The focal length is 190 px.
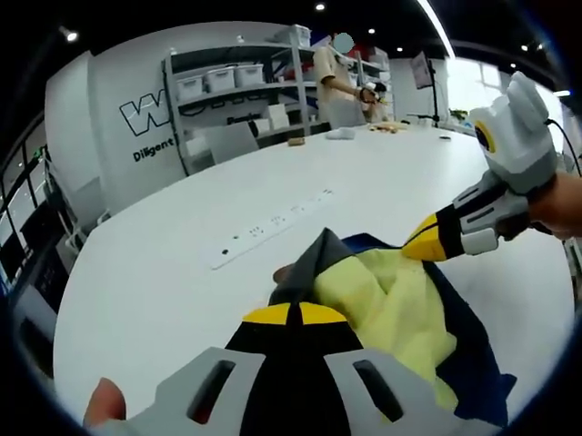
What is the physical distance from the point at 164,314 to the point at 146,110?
2.408m

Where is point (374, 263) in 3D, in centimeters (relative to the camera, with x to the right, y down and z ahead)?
(7.6, 4.4, 17.1)

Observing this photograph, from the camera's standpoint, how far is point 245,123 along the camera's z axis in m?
1.619

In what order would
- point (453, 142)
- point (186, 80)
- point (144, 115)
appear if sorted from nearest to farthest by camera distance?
1. point (453, 142)
2. point (186, 80)
3. point (144, 115)

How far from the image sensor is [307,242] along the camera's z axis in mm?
259

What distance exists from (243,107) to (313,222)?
8.389ft

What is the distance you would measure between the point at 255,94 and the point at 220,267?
2.744 meters

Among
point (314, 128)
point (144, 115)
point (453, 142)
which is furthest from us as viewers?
point (314, 128)

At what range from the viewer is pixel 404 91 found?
339.8cm

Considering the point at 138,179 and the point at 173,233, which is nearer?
the point at 173,233

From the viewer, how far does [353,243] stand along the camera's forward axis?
0.227 m

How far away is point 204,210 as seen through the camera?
0.397 m

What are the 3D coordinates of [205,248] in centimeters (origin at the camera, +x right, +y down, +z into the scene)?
(-14.2, 4.8, 27.9)

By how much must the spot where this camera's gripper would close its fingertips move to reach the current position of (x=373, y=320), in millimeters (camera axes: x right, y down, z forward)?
(55, 19, -15)

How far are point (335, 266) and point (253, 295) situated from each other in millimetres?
101

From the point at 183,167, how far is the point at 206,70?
1287mm

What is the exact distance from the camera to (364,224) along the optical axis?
0.901 feet

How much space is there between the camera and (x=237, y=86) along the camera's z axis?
1600 millimetres

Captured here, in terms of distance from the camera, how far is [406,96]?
342.2cm

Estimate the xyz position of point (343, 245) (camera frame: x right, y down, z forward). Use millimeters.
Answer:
(46, 27, 181)

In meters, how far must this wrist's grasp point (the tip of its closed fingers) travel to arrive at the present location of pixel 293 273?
0.034

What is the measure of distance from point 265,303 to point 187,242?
0.201 metres

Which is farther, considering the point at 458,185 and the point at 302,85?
the point at 302,85

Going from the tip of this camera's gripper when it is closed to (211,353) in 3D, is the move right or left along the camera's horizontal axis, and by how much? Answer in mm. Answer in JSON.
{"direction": "left", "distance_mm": 28}

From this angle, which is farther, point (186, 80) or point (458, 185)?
point (186, 80)

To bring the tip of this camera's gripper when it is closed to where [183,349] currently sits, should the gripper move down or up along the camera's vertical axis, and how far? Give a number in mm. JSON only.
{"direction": "down", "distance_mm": 84}

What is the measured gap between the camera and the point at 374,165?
488 mm
